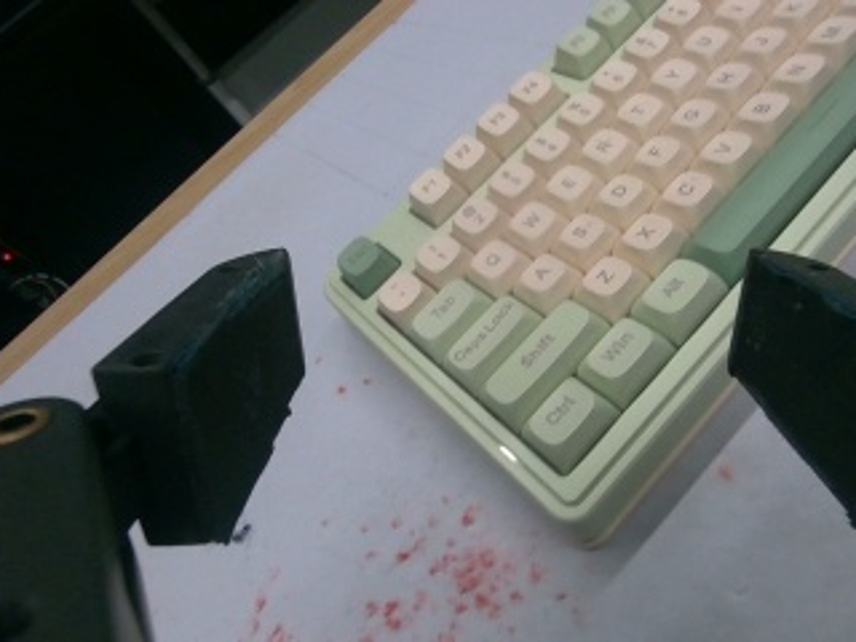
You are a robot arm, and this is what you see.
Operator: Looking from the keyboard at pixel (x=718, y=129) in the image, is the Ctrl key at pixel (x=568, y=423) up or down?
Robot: down
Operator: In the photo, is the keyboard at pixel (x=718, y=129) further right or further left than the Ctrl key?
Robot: right
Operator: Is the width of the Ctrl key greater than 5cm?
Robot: no
